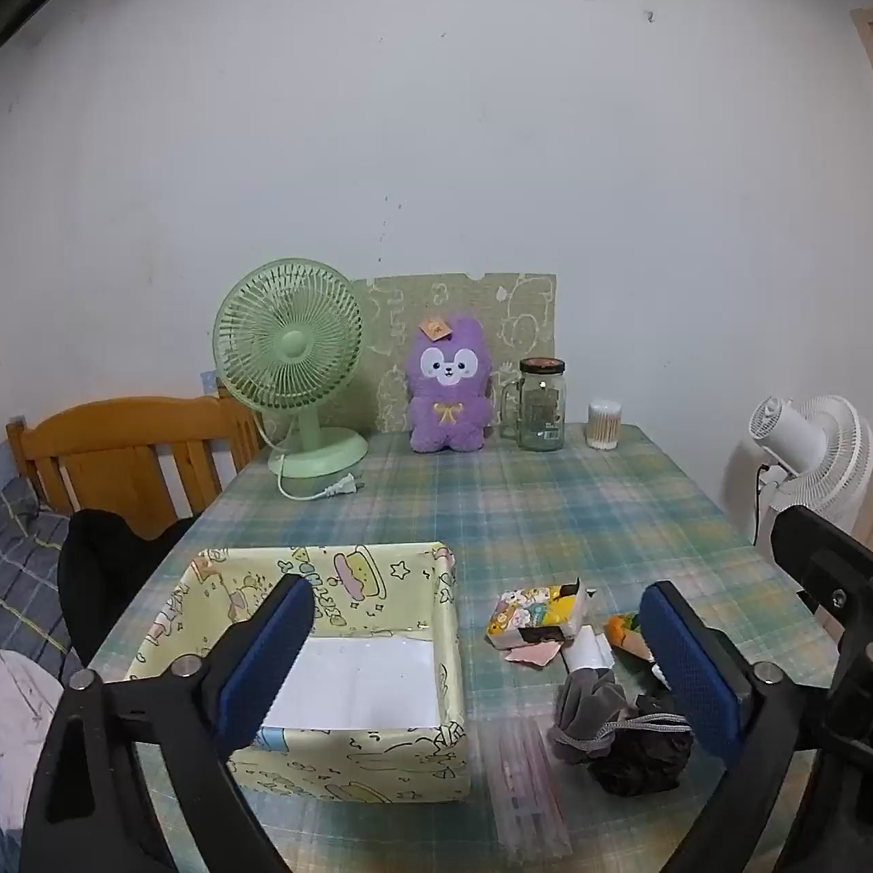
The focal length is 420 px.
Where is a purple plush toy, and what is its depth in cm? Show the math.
Position in the image: (448, 373)
Endpoints: (447, 337), (451, 448)
Span in pixels = sqrt((451 - 447)**2 + (448 - 337)**2) = 111 px
True span ~ 18.2 cm
Depth = focal length * true span / span in pixels = 420 * 18.2 / 111 = 68.9 cm
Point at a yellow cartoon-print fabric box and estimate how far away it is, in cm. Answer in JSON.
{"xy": [368, 589], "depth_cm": 29.5}
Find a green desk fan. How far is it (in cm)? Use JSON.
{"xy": [289, 326], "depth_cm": 48.8}
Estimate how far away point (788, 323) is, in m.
0.718
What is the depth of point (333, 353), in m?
0.541
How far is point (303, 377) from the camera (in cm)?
52.7
